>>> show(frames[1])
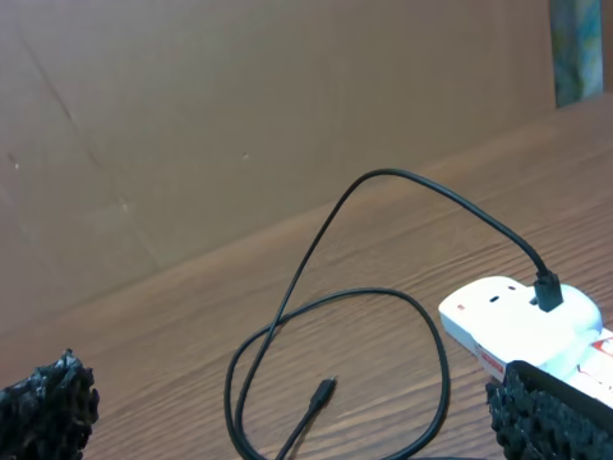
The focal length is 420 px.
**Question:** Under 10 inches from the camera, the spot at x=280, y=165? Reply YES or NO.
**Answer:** NO.

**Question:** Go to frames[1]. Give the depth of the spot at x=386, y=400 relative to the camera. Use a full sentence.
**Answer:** In camera coordinates, the spot at x=386, y=400 has a depth of 11.9 inches.

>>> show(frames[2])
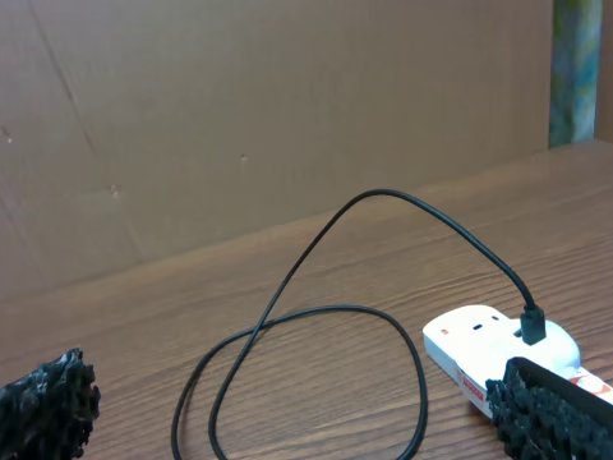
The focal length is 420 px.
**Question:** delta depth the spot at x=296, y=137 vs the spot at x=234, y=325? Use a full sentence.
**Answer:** From the viewpoint, the spot at x=296, y=137 is farther than the spot at x=234, y=325 by approximately 6.3 inches.

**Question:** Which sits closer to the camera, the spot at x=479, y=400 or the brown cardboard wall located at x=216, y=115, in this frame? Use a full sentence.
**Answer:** The spot at x=479, y=400 and the brown cardboard wall located at x=216, y=115 differ in depth, and the closer of them is the spot at x=479, y=400.

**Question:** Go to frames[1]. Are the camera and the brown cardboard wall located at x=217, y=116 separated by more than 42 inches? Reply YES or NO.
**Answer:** NO.

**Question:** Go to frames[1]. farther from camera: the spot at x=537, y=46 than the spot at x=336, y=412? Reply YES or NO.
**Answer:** YES.

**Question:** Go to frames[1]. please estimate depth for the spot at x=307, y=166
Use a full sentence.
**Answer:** From the lens, the spot at x=307, y=166 is about 24.4 inches away.

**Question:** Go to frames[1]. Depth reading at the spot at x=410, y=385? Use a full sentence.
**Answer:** The camera is separated from the spot at x=410, y=385 by 12.1 inches.

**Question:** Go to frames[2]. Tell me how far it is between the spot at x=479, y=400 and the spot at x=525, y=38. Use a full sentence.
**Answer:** The real-world distance between the spot at x=479, y=400 and the spot at x=525, y=38 is approximately 21.8 inches.

